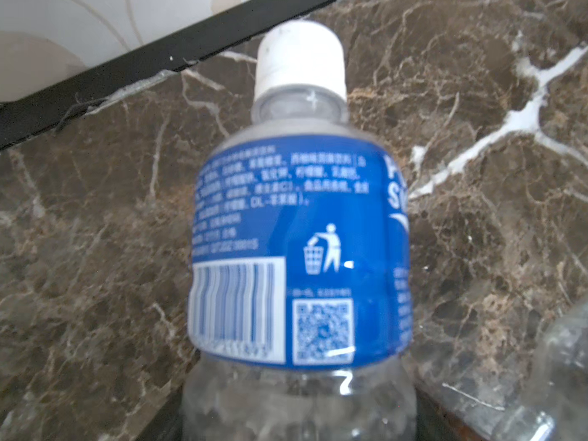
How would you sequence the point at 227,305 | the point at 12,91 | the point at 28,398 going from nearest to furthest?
1. the point at 227,305
2. the point at 28,398
3. the point at 12,91

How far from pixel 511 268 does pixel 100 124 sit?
0.637 feet

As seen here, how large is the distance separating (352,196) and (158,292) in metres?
0.09

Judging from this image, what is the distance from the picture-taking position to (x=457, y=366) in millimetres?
115

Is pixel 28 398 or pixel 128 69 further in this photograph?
pixel 128 69

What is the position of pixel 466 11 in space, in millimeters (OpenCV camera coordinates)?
(90, -101, 148)

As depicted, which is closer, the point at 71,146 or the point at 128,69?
the point at 71,146

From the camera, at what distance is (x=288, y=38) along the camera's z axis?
87mm

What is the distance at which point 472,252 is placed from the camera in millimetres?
125

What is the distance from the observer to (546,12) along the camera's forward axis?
0.15 m

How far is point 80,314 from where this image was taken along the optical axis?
114 millimetres

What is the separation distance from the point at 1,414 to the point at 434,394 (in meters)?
0.17

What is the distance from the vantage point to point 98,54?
15.4 cm

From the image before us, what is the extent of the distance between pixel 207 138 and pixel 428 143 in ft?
0.34

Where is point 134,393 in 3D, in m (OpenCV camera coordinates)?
(-0.062, 0.063, 0.109)

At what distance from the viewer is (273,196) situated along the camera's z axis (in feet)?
0.20

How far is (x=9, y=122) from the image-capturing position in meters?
0.15

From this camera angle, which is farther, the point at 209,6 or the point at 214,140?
the point at 209,6

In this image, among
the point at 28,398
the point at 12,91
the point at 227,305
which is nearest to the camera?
the point at 227,305

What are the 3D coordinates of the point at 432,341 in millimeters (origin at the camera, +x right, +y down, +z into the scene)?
(58, 48, 117)

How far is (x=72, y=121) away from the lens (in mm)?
129

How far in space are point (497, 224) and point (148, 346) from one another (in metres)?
0.16

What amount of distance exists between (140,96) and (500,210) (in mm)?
173
